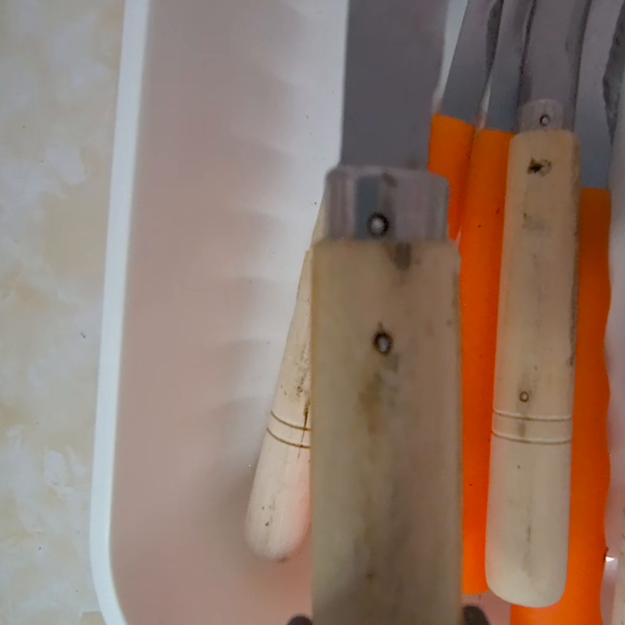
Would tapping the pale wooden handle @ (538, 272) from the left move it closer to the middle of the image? no
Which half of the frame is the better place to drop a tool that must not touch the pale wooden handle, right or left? left
